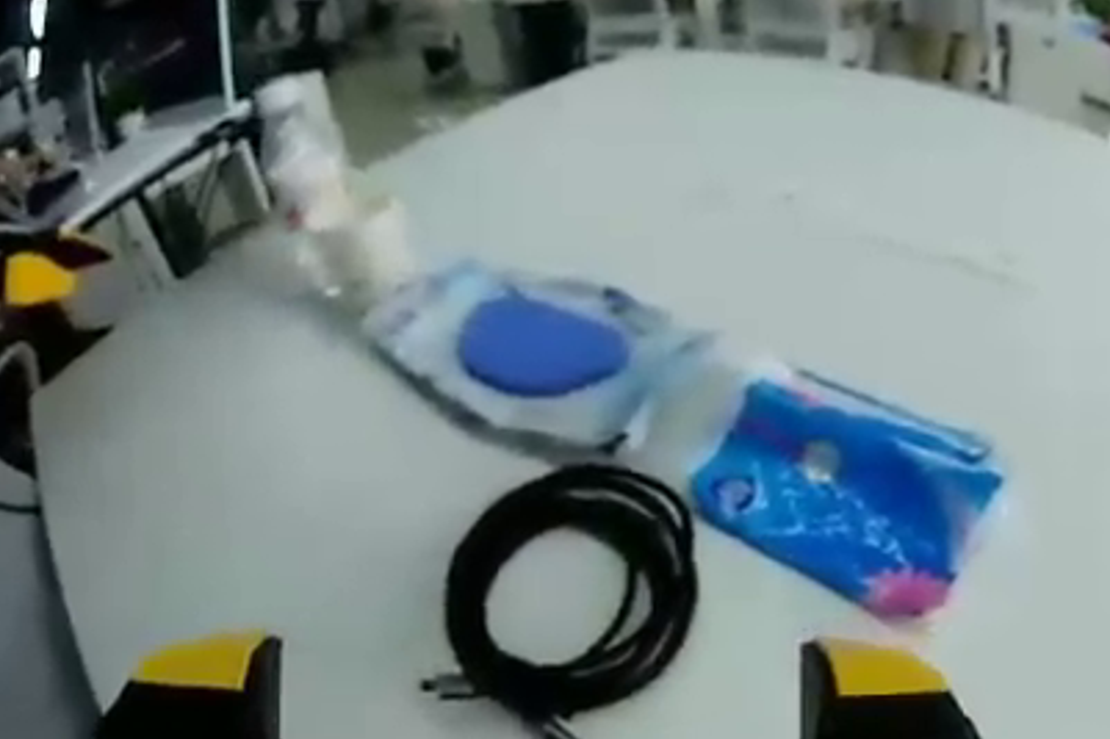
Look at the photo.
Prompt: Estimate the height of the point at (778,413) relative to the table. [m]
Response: about 0.026 m

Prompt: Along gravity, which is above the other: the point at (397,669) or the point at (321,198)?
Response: the point at (321,198)

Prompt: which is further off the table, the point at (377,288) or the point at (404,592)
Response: the point at (377,288)

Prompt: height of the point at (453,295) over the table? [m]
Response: about 0.017 m

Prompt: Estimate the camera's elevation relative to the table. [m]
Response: about 0.219 m

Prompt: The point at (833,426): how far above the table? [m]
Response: about 0.023 m

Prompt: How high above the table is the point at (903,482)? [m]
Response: about 0.016 m

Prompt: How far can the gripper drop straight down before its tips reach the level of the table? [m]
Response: about 0.095 m

